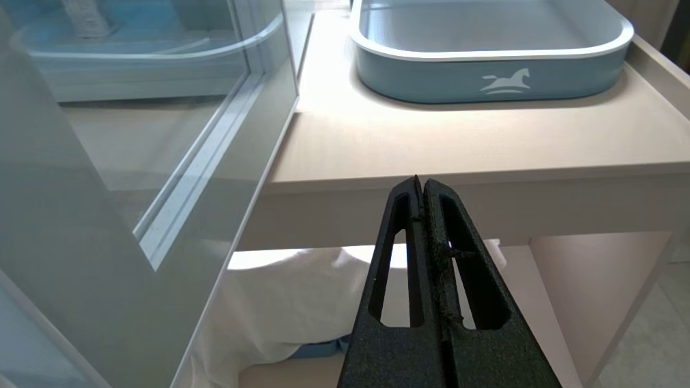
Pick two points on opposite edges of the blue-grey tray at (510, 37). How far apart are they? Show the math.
Physical size ≈ 32.7 cm
Opposite edges: (349, 37), (631, 37)
Size in the image = 631 − 349 = 282 px
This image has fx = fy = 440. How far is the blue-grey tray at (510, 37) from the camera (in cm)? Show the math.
Distance from the camera = focal length × physical size / size in the image = 440 × 32.7 / 282 = 51.0 cm
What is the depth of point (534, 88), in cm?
50.7
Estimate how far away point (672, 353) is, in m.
1.24
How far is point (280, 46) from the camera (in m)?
0.45
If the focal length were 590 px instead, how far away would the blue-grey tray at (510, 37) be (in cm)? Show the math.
Distance from the camera = focal length × physical size / size in the image = 590 × 32.7 / 282 = 68.4 cm
